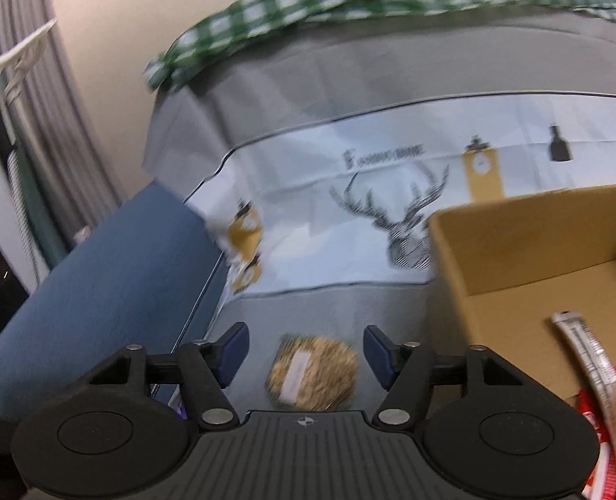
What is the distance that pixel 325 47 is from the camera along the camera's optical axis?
1.284 feet

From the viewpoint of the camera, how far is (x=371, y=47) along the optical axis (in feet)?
1.25

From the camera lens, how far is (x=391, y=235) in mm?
427

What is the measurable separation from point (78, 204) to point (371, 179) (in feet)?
2.40

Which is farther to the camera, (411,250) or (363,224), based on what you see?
(363,224)

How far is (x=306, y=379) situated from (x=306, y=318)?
3.81 inches

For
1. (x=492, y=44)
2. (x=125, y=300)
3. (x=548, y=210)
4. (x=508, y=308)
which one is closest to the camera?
(x=548, y=210)

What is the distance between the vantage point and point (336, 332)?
0.31 meters

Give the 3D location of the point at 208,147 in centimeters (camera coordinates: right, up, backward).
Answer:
(-15.5, 16.1, -43.0)

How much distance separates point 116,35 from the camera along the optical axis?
51.2cm

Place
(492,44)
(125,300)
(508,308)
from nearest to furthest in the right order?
(508,308)
(125,300)
(492,44)

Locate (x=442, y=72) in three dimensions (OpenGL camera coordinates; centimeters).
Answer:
(20.8, 27.8, -37.2)

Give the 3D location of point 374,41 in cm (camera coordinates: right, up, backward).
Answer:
(10.2, 32.4, -37.3)

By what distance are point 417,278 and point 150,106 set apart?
73.7 centimetres

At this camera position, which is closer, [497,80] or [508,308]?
[508,308]

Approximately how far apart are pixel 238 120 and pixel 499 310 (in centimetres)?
44.8

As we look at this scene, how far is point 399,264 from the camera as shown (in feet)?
1.21

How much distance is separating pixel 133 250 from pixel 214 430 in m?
0.32

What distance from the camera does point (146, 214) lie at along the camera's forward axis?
368 millimetres

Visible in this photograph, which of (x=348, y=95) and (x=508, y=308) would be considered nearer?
(x=508, y=308)

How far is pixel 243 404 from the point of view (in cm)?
26.8

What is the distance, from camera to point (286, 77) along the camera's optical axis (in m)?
0.42

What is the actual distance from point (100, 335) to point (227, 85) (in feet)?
1.35
